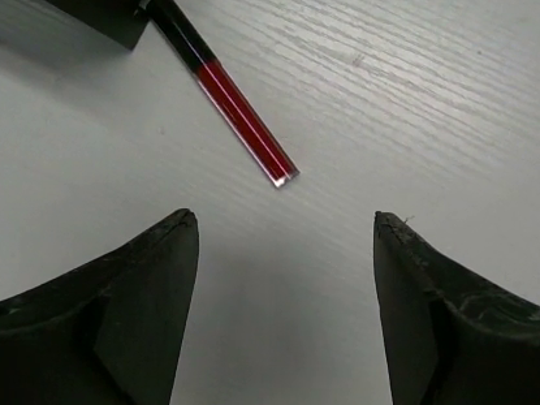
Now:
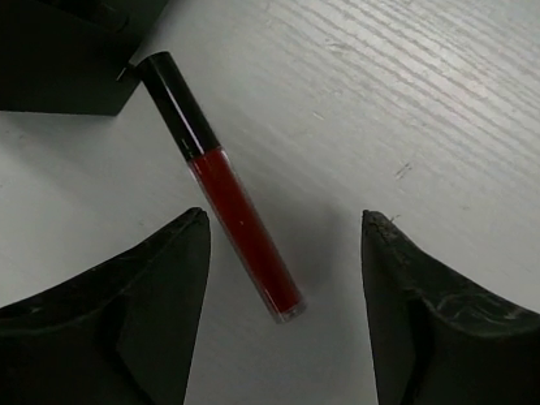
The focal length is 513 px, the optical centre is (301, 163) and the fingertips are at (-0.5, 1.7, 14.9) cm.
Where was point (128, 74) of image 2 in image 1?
[139, 16]
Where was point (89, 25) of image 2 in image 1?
out of view
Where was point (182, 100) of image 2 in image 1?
[184, 28]
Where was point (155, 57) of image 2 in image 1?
out of view
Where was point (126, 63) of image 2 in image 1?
[137, 6]
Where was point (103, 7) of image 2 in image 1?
out of view
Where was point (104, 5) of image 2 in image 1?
out of view
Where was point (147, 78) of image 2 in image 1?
[155, 16]
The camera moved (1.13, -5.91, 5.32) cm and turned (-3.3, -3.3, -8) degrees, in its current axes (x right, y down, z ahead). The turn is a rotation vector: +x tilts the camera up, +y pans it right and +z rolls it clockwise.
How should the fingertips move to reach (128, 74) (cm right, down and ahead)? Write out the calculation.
Same point in image 1: (139, 16)
Lens distortion: small
Without the rotation = (139, 16) rotated by (3.3, 3.3, 8) degrees = (192, -33)
Shift in y = -33 − 74 = -107 px
Pixels from centre = -33 − 163 = -196 px
Depth = (focal length × move down − pixels from centre × move ahead) ÷ shift = (513 × (-5.91) − (-196) × 5.32) ÷ (-107) = (-3031.83 − (-1042.72)) ÷ (-107) = -1989.11 ÷ (-107) = 18.6 cm
Right of the camera = (x − centre x) × depth ÷ focal length = (128 − 301) × 18.6 ÷ 513 = -6.3 cm
Down from the camera = (y − centre y) × depth ÷ focal length = (74 − 163) × 18.6 ÷ 513 = -3.2 cm
Offset = (right, down, depth) − fingertips = (-6.3, -3.2, 18.6) − (-0.5, 1.7, 14.9) = (-5.8, -4.9, 3.7) cm
If I closed now, would that point be between the fingertips? no
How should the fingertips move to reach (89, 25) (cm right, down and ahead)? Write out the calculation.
Same point in image 1: out of view, so can't triangulate
Depth by eye ≈ 13.5 cm
Right of the camera = (x − centre x) × depth ÷ focal length = (89 − 301) × 13.5 ÷ 513 = -5.6 cm
Down from the camera = (y − centre y) × depth ÷ focal length = (25 − 163) × 13.5 ÷ 513 = -3.6 cm
Offset = (right, down, depth) − fingertips = (-5.6, -3.6, 13.5) − (-0.5, 1.7, 14.9) = (-5.1, -5.3, -1.4) cm
If I closed now, would that point be between the fingertips? no
